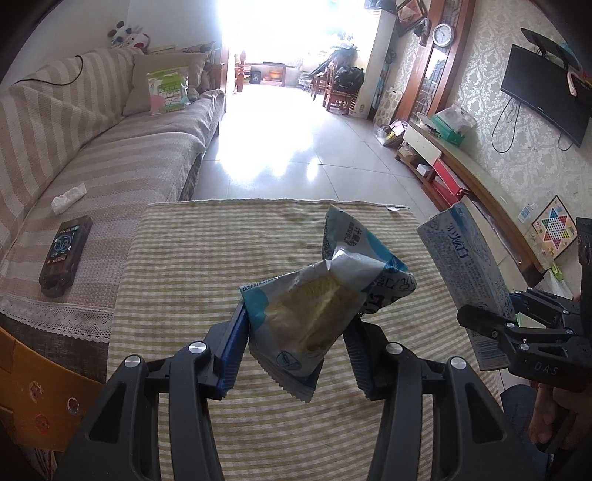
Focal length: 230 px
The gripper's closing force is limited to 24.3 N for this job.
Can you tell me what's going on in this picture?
Black robot grippers hold a crumpled snack-style packet over a cloth-covered table in a living room, while another gripper at the right holds a grey printed package.
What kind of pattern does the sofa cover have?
Stripes
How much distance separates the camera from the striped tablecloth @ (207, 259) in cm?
approximately 29.1 centimetres
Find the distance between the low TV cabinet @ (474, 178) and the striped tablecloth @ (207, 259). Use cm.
approximately 145.4 centimetres
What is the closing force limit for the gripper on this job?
The gripper's closing force is limited to 24.3 N.
